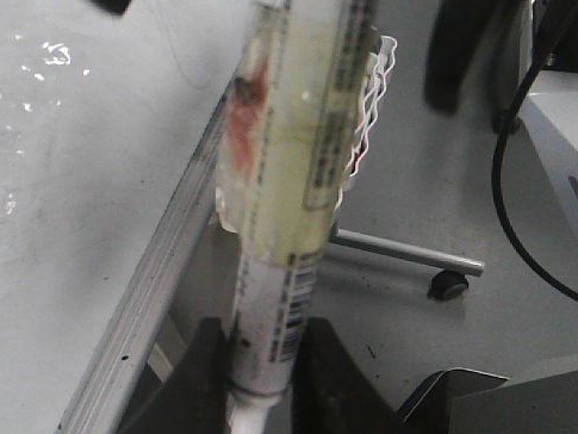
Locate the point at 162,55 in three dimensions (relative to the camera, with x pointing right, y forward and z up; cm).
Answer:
(-5.9, 27.2, 7.6)

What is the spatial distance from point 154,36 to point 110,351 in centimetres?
14.3

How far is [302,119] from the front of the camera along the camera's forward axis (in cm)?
8.5

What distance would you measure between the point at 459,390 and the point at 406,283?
30.9cm

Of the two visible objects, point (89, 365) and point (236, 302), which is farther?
point (89, 365)

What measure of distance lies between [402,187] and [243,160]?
4.100ft

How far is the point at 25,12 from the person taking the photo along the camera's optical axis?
226 millimetres

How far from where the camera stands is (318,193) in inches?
3.58

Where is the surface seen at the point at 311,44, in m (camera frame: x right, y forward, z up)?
(0.003, 0.080, 0.024)

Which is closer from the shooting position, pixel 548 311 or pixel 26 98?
pixel 26 98

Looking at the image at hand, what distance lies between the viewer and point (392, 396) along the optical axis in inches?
42.82

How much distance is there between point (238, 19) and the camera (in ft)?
1.027

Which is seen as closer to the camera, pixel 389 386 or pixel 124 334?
pixel 124 334

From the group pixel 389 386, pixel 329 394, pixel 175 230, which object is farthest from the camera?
pixel 389 386

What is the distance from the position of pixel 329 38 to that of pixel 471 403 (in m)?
0.798

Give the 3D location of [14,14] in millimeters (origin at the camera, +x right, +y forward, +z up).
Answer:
(-106, 223, 78)

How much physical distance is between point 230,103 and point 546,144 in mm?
403

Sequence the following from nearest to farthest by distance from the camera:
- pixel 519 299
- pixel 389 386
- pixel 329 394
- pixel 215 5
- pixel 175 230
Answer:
pixel 329 394 → pixel 175 230 → pixel 215 5 → pixel 389 386 → pixel 519 299

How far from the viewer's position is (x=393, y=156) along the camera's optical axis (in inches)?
53.55

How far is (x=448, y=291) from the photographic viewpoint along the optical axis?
1163 millimetres

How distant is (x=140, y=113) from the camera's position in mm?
257

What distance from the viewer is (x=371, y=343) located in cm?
113.8

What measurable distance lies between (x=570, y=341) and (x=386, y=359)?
35.5 centimetres
